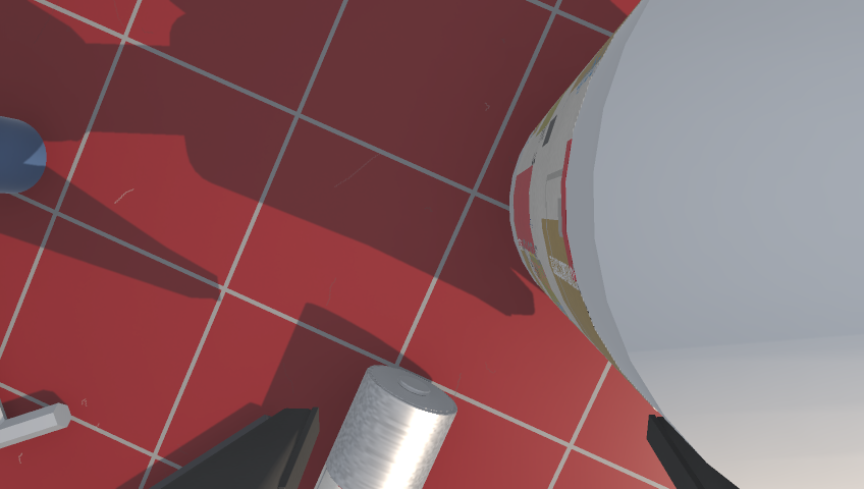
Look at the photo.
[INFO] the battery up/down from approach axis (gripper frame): 0.7 cm down.
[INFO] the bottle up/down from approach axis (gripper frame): 6.2 cm up.
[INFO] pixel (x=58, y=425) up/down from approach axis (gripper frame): 1.8 cm down.
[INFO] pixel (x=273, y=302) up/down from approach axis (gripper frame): 1.6 cm up.
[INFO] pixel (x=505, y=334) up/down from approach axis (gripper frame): 0.8 cm up.
